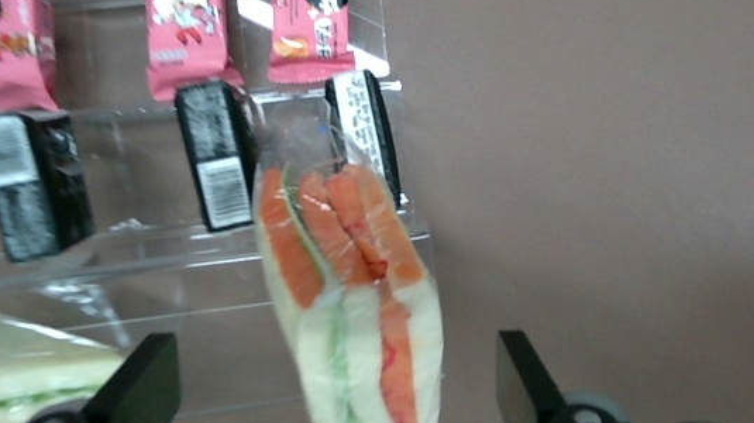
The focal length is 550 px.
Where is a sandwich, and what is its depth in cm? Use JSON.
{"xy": [350, 320], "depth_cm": 16.2}
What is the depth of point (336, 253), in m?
0.18
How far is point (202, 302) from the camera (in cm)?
40.7
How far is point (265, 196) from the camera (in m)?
0.23
